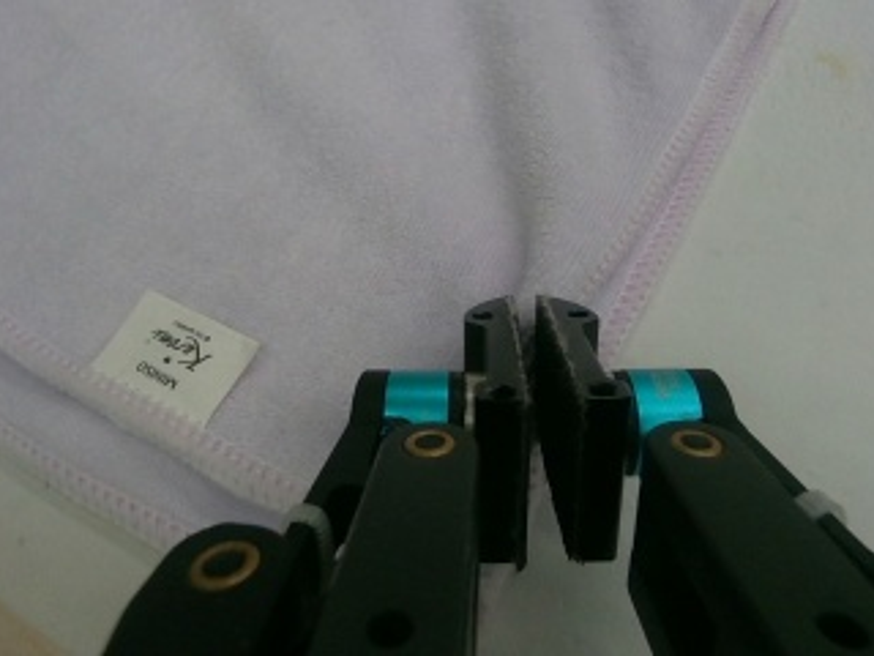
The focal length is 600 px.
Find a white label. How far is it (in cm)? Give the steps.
Position in the image: (176, 356)
Edge pixels: (149, 401), (198, 315)
Apparent size = √((198 − 149)² + (401 − 315)²) = 99 px
True size ≈ 2.0 cm
Distance = focal length × true size ÷ apparent size = 600 × 2.0 ÷ 99 = 12.1 cm
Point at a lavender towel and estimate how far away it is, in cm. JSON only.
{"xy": [296, 165], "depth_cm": 14.6}
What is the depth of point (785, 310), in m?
0.120
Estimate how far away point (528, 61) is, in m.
0.159
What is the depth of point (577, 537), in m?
0.078
